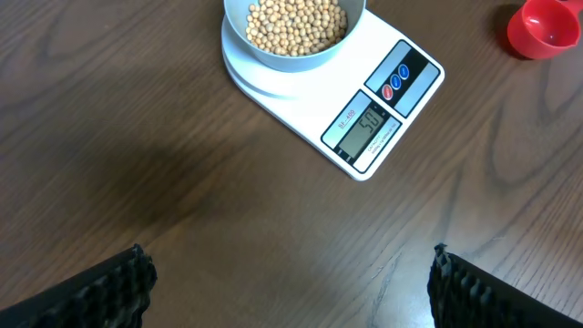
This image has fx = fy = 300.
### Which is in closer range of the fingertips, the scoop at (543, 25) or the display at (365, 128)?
the display

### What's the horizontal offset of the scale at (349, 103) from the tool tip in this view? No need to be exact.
6 centimetres right

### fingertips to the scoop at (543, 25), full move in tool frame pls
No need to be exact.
28 centimetres right, 7 centimetres up and 29 centimetres forward

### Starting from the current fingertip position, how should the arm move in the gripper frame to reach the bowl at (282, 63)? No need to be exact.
1 centimetre left, 4 centimetres up and 19 centimetres forward

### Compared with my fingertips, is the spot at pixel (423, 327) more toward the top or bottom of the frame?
bottom

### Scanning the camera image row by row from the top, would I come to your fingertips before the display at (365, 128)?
no

